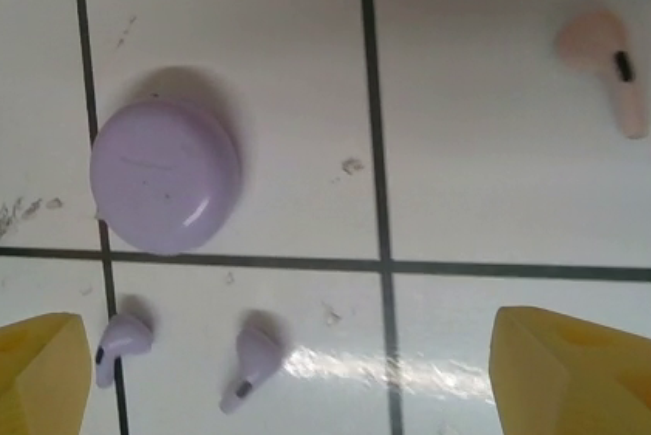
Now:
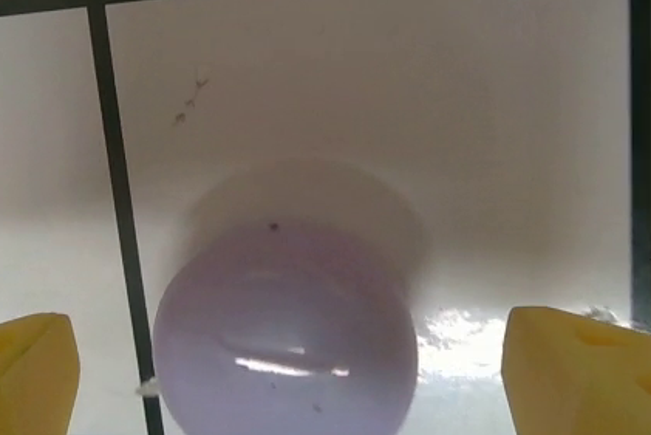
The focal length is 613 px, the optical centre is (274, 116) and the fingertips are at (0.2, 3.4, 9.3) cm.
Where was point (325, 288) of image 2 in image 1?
[175, 125]
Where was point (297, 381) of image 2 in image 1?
[158, 180]
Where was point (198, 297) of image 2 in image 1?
[114, 133]
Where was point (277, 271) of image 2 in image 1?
[151, 115]
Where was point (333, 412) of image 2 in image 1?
[175, 198]
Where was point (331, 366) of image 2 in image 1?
[176, 170]
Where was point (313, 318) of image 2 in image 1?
[168, 142]
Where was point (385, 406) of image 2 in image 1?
[204, 195]
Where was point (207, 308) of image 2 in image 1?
[116, 138]
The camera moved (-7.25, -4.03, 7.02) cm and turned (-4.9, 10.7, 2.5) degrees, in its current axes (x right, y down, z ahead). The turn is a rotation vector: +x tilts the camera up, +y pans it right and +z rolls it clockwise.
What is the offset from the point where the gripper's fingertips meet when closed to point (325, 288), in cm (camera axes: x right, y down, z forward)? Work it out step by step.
Same point in image 1: (175, 125)
Lens distortion: small
Corrected for the turn = (175, 125) rotated by (4.9, -10.7, -2.5) degrees = (51, 79)
Parallax in x = 51 − 325 = -274 px
Pixels from centre = 51 − 274 = -223 px
Depth = (focal length × move right − pixels from centre × move ahead) / parallax = (613 × (-7.25) − (-223) × 7.02) / (-274) = (-4444.25 − (-1565.46)) / (-274) = -2878.79 / (-274) = 10.5 cm
Right of the camera = (x − centre x) × depth / focal length = (325 − 274) × 10.5 / 613 = 0.9 cm
Down from the camera = (y − centre y) × depth / focal length = (288 − 116) × 10.5 / 613 = 2.9 cm
Offset = (right, down, depth) − fingertips = (0.9, 2.9, 10.5) − (0.2, 3.4, 9.3) = (0.7, -0.5, 1.2) cm
Between the fingers? maybe
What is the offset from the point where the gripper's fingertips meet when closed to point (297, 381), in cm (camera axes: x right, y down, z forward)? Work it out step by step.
Same point in image 1: (158, 180)
Lens distortion: small
Corrected for the turn = (158, 180) rotated by (4.9, -10.7, -2.5) degrees = (37, 137)
Parallax in x = 37 − 297 = -260 px
Pixels from centre = 37 − 274 = -237 px
Depth = (focal length × move right − pixels from centre × move ahead) / parallax = (613 × (-7.25) − (-237) × 7.02) / (-260) = (-4444.25 − (-1663.74)) / (-260) = -2780.51 / (-260) = 10.7 cm
Right of the camera = (x − centre x) × depth / focal length = (297 − 274) × 10.7 / 613 = 0.4 cm
Down from the camera = (y − centre y) × depth / focal length = (381 − 116) × 10.7 / 613 = 4.6 cm
Offset = (right, down, depth) − fingertips = (0.4, 4.6, 10.7) − (0.2, 3.4, 9.3) = (0.2, 1.2, 1.4) cm
Between the fingers? maybe
